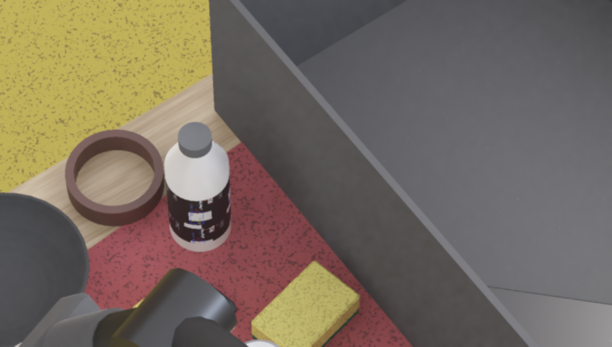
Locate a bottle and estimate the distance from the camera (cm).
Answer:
(198, 189), 202.6 cm

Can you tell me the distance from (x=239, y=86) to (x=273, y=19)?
0.08 metres

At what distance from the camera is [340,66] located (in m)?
2.23

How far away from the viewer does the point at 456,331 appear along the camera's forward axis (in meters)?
1.95

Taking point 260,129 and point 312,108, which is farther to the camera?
point 260,129

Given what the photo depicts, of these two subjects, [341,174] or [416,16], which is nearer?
[341,174]

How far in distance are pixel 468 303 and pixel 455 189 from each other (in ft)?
0.92

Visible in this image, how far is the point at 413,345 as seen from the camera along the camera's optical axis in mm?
2063

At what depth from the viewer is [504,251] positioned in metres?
2.12

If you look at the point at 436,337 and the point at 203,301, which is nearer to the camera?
the point at 203,301

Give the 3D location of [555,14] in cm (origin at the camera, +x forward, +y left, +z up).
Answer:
(226.1, -24.8, 15.7)

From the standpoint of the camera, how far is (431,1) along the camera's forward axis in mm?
2269

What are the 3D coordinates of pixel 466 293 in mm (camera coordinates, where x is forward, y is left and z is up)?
(1881, -133, -99)

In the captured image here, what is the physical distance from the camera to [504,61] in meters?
2.23

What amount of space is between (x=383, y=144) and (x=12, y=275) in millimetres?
374

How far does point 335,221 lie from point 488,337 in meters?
0.24

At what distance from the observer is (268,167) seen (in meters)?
2.15

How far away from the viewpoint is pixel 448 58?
223.3 cm
